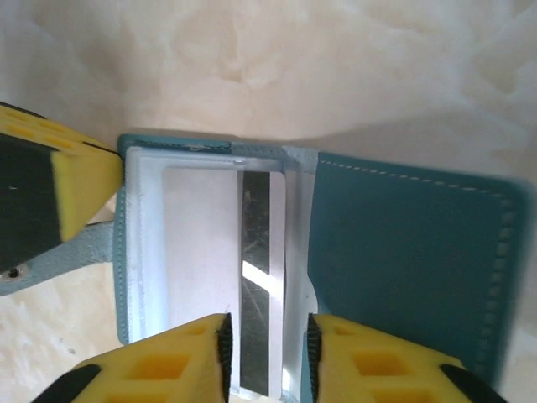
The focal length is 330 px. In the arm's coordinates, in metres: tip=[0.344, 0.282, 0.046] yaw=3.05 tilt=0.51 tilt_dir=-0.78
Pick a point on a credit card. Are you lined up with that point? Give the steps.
Credit card: pixel (262, 252)
Going straight down, the gripper lands at: (307, 285)
Offset right in the picture ≈ -0.015 m
Offset up in the picture ≈ 0.014 m
Picture right, in the arm's axes = (cos(yaw), sin(yaw)) = (cos(3.05), sin(3.05)) = (-0.996, 0.091)
Picture up, in the arm's axes = (-sin(yaw), cos(yaw)) = (-0.091, -0.996)
Move = offset right × picture right + offset up × picture up = -0.015 × (-0.996, 0.091) + 0.014 × (-0.091, -0.996) = (0.014, -0.015) m
Goal = tip + move = (0.344, 0.282) + (0.014, -0.015) = (0.358, 0.267) m
Length of the move = √(0.014² + (-0.015)²) = 0.021 m
Lined up (within 0.02 m)? 0.021 ≥ 0.02, so no
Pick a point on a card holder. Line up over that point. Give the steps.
Card holder: pixel (403, 243)
Going straight down, the gripper lands at: (307, 285)
Offset right in the picture ≈ 0.033 m
Offset up in the picture ≈ 0.024 m
Picture right, in the arm's axes = (cos(yaw), sin(yaw)) = (cos(3.05), sin(3.05)) = (-0.996, 0.091)
Picture up, in the arm's axes = (-sin(yaw), cos(yaw)) = (-0.091, -0.996)
Move = offset right × picture right + offset up × picture up = 0.033 × (-0.996, 0.091) + 0.024 × (-0.091, -0.996) = (-0.035, -0.021) m
Goal = tip + move = (0.344, 0.282) + (-0.035, -0.021) = (0.309, 0.261) m
Length of the move = √((-0.035)² + (-0.021)²) = 0.041 m
Lined up before the move (within 0.02 m)? 0.041 ≥ 0.02, so no
